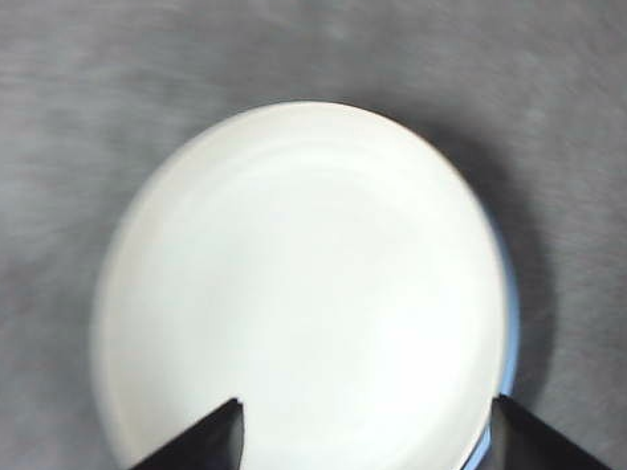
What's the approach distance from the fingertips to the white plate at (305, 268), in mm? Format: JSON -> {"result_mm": 173}
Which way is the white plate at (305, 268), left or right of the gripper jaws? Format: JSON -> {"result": "left"}
